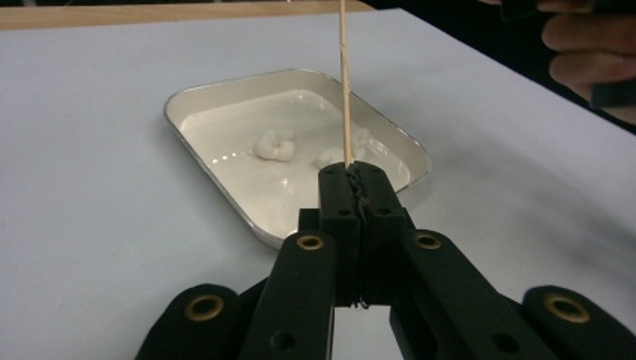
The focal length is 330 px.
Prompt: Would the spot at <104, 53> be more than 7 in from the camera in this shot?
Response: Yes.

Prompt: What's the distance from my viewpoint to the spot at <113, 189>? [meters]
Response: Around 0.182 m.

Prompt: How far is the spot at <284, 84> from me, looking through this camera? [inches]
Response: Looks like 11.2 in.

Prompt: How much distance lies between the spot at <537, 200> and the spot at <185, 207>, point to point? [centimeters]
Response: About 27.0 cm, straight-line.

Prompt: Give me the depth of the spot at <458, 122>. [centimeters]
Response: It's roughly 33.0 cm from the lens.

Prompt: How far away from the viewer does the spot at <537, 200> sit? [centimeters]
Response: I'd say 26.7 cm.

